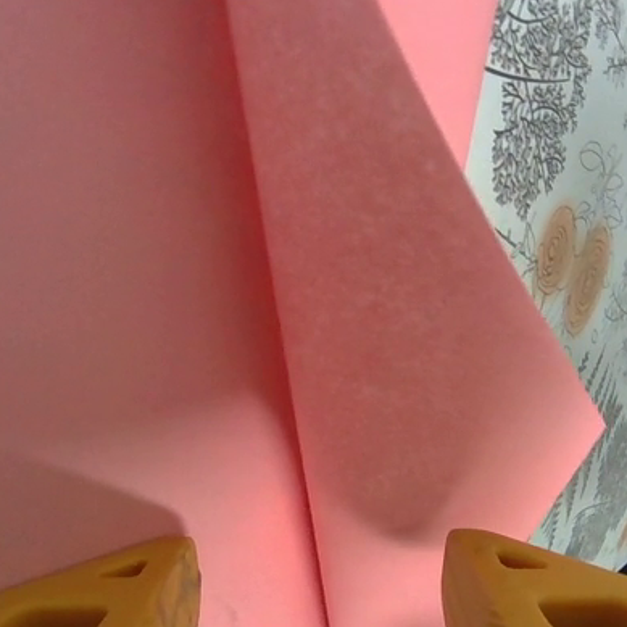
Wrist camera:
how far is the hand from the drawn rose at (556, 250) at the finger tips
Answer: 131mm
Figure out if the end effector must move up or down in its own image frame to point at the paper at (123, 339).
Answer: up
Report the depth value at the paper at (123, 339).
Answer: 79mm
